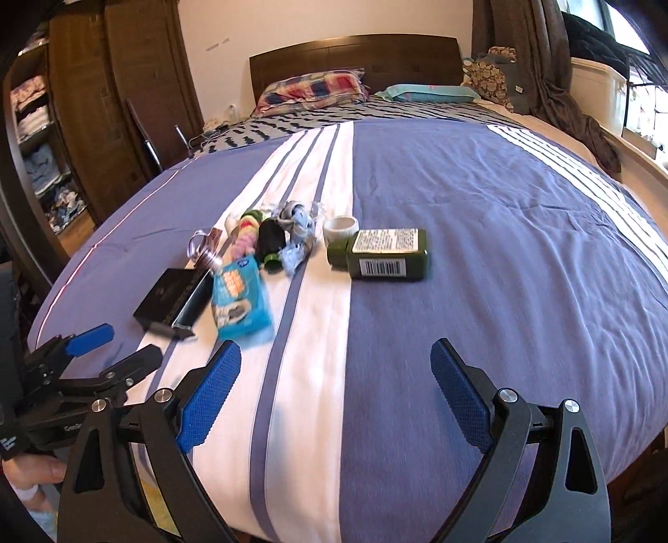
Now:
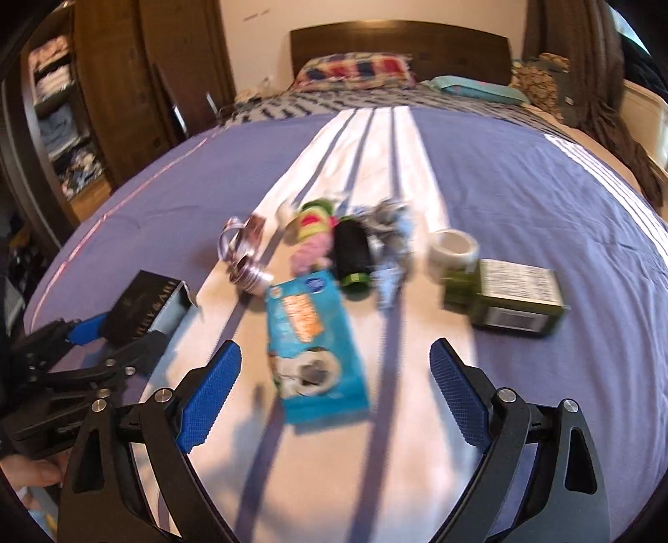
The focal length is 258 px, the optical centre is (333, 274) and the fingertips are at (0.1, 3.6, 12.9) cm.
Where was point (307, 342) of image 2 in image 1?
[235, 296]
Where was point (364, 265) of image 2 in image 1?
[276, 248]
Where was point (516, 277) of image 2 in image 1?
[385, 237]
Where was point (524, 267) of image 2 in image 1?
[398, 230]
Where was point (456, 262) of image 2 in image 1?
[339, 235]
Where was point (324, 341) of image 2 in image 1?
[244, 294]
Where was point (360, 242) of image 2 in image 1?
[275, 233]
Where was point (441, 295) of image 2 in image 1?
[328, 260]
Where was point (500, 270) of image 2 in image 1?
[373, 235]
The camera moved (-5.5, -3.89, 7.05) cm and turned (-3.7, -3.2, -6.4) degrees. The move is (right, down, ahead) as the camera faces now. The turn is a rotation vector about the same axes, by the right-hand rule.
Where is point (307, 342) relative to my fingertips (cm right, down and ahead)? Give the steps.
In image 1: (235, 296)
Lens distortion: small
Corrected for the turn = (235, 296) rotated by (3.7, 3.2, 6.4) degrees = (250, 269)
Disparity in y = 269 − 342 = -73 px
Pixels from centre = 269 − 274 = -5 px
Depth = (focal length × move down − pixels from centre × move ahead) ÷ disparity = (258 × (-3.89) − (-5) × 7.05) ÷ (-73) = (-1003.62 − (-35.25)) ÷ (-73) = -968.37 ÷ (-73) = 13.3 cm
Right of the camera = (x − centre x) × depth ÷ focal length = (307 − 333) × 13.3 ÷ 258 = -1.3 cm
Down from the camera = (y − centre y) × depth ÷ focal length = (342 − 274) × 13.3 ÷ 258 = 3.5 cm
From the fingertips = (right, down, depth) − fingertips = (-1.3, 3.5, 13.3) − (0.1, 3.6, 12.9) = (-1.4, -0.1, 0.4) cm
Would the fingertips close on that exact spot? yes
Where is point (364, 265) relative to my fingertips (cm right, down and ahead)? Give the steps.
In image 1: (276, 248)
Lens distortion: small
Corrected for the turn = (276, 248) rotated by (3.7, 3.2, 6.4) degrees = (295, 226)
Disparity in x = 295 − 364 = -69 px
Pixels from centre = 295 − 333 = -38 px
Depth = (focal length × move right − pixels from centre × move ahead) ÷ disparity = (258 × (-5.5) − (-38) × 7.05) ÷ (-69) = (-1419 − (-267.9)) ÷ (-69) = -1151.1 ÷ (-69) = 16.7 cm
Right of the camera = (x − centre x) × depth ÷ focal length = (364 − 333) × 16.7 ÷ 258 = 2.0 cm
Down from the camera = (y − centre y) × depth ÷ focal length = (265 − 274) × 16.7 ÷ 258 = -0.6 cm
From the fingertips = (right, down, depth) − fingertips = (2.0, -0.6, 16.7) − (0.1, 3.6, 12.9) = (1.9, -4.2, 3.8) cm
Would the fingertips close on that exact spot? no
